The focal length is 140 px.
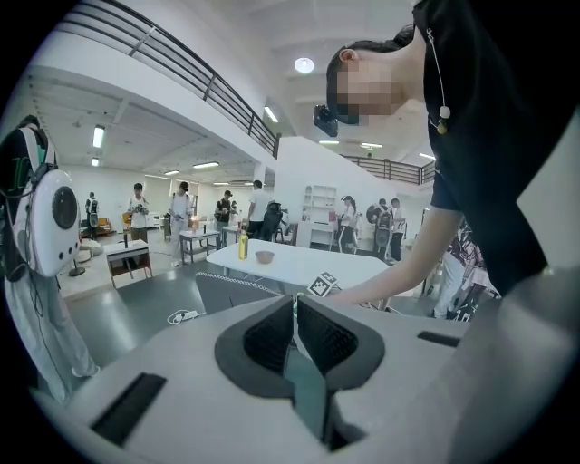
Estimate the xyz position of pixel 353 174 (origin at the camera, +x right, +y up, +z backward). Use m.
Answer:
(1.799, 1.565, -3.556)

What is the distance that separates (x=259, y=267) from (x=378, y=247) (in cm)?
349.1

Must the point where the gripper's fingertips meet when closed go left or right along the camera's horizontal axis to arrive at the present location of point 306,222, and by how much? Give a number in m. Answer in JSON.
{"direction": "right", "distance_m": 0.413}

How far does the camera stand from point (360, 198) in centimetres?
358.0

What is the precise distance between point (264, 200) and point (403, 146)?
23.529ft

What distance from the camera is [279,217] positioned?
2195 millimetres

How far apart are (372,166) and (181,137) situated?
5968 mm

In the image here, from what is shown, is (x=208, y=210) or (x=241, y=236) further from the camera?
(x=208, y=210)

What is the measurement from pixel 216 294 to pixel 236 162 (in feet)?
14.633

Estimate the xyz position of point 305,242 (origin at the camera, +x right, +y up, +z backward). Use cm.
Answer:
(39.8, -35.7, -360.9)

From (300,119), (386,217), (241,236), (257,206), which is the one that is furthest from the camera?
(300,119)

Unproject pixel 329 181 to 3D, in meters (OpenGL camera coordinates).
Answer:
(1.094, 1.350, -3.696)

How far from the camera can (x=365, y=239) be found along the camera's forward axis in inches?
137.96

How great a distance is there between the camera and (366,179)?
11.500ft

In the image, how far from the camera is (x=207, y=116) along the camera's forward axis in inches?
62.70

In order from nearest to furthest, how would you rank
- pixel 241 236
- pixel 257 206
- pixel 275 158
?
pixel 241 236, pixel 257 206, pixel 275 158

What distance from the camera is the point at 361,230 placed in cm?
354.0

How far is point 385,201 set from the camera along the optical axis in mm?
3414

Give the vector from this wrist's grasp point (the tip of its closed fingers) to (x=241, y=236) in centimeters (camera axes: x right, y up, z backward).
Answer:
(-29.5, 0.7, -65.8)

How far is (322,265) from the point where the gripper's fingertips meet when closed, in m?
0.775

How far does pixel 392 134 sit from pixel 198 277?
7852 millimetres

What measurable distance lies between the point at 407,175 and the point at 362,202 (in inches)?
110.57

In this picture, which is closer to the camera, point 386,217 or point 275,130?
point 386,217

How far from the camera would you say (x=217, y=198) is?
6.504 meters

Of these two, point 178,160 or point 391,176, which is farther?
point 391,176

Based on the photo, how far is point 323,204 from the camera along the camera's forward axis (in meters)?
3.772

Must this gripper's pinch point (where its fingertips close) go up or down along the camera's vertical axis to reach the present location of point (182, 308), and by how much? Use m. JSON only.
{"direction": "down", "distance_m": 0.779}
